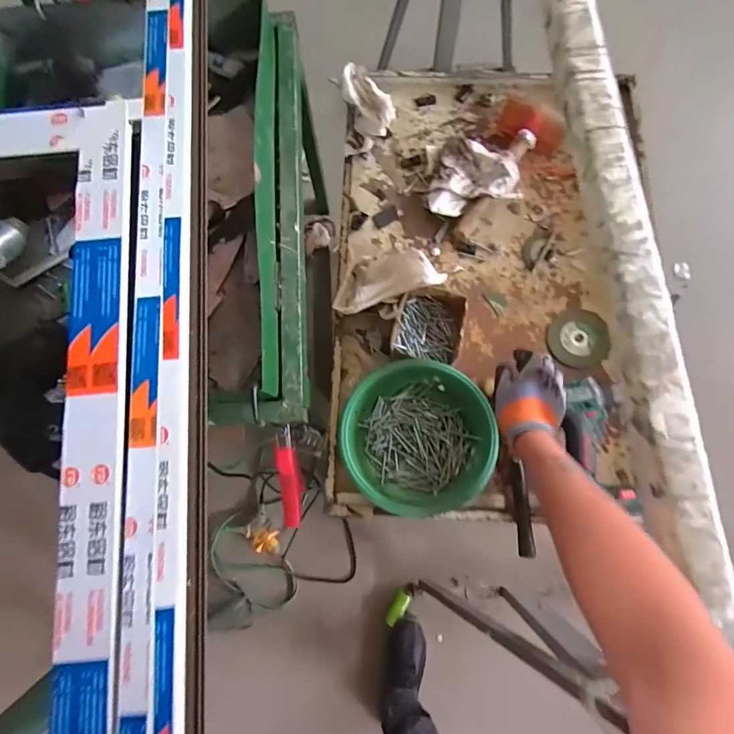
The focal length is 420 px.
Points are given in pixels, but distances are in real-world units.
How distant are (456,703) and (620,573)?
3.220 feet

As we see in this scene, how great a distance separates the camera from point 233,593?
1.230 metres

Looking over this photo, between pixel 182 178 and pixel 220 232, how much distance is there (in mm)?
199

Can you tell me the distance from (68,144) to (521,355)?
0.589 meters

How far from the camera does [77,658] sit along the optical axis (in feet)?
1.133

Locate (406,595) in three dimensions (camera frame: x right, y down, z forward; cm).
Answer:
(10.8, 63.0, 116.0)

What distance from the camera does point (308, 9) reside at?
3.714ft

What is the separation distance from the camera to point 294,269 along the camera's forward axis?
63.2 cm

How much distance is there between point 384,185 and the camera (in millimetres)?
794

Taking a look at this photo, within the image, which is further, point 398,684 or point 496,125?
point 398,684

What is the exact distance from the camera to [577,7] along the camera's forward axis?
57.6 centimetres

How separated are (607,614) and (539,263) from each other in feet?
1.877

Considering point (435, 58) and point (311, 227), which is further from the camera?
point (435, 58)

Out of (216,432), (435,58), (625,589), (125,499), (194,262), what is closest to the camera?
(625,589)

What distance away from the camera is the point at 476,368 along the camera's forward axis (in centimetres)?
71.8

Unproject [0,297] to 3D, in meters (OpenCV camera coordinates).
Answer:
(-0.606, -0.114, 0.694)

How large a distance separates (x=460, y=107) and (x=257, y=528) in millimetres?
1153

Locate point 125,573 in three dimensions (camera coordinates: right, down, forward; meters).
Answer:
(-0.212, 0.181, 0.369)

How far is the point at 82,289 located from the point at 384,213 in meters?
0.523

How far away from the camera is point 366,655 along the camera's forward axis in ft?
3.817

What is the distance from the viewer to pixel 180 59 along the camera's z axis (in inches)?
19.55

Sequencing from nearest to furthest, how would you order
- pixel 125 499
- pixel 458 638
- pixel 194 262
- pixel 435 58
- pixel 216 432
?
1. pixel 125 499
2. pixel 194 262
3. pixel 216 432
4. pixel 458 638
5. pixel 435 58

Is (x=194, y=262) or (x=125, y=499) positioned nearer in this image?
(x=125, y=499)
